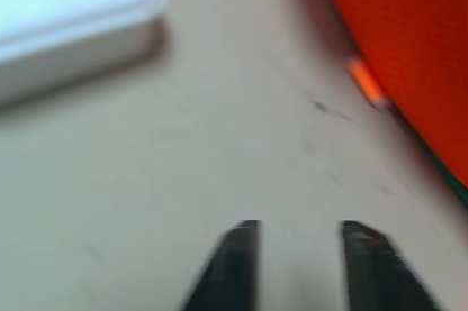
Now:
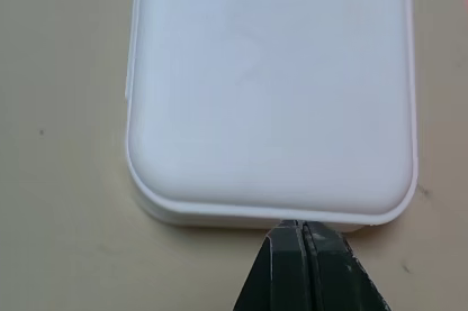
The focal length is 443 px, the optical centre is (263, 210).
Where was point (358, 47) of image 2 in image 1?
out of view
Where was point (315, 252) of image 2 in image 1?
on the gripper
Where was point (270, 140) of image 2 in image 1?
out of view
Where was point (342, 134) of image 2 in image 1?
out of view
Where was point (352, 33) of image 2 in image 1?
out of view
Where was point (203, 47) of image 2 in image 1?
out of view
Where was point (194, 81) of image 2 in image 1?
out of view
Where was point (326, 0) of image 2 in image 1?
out of view
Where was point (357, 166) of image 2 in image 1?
out of view
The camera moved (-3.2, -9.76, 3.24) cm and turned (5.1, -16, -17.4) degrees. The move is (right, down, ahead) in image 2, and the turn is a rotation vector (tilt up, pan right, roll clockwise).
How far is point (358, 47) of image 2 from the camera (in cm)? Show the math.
In image 1: out of view, so can't triangulate
Depth by eye ≈ 14.2 cm
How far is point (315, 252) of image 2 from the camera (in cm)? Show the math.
In image 1: it moves with the camera, so can't triangulate
Depth by eye ≈ 10.3 cm
